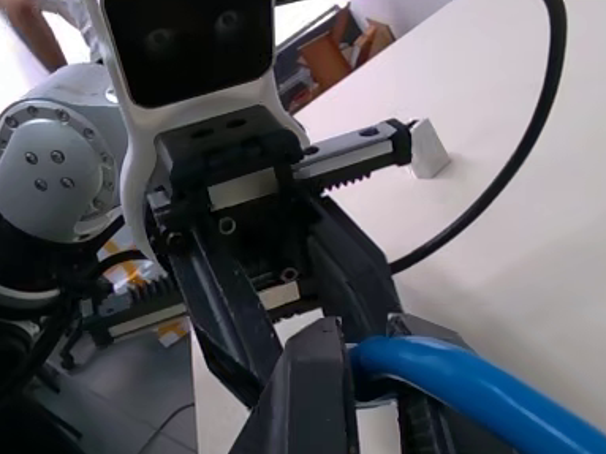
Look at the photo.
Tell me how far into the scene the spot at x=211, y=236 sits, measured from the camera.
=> 6.3 inches
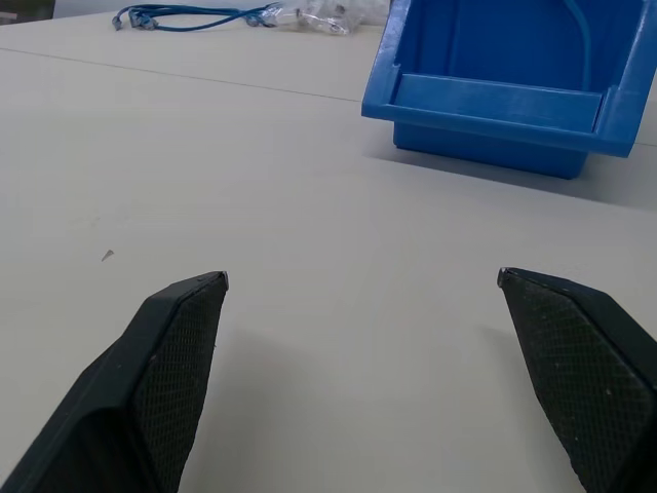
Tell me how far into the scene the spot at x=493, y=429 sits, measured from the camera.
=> 3.9 inches
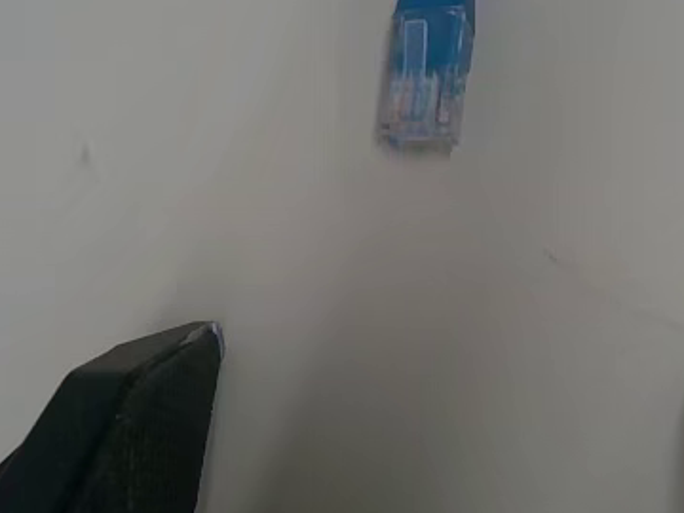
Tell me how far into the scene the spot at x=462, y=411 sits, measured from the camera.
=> 3.9 inches
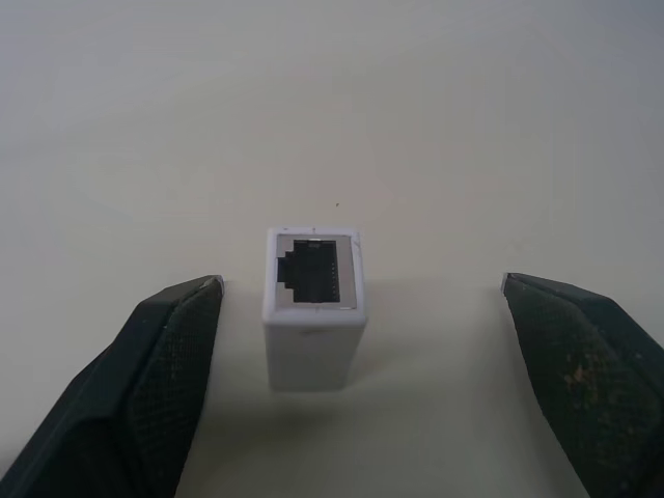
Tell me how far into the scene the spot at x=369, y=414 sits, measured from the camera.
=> 3.5 inches
